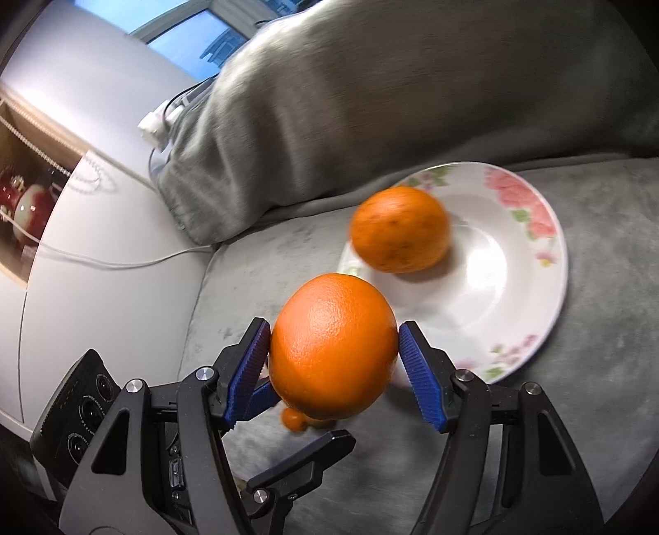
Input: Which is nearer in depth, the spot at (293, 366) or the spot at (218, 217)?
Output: the spot at (293, 366)
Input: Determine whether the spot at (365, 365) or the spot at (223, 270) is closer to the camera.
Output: the spot at (365, 365)
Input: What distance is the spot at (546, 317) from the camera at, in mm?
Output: 103 mm
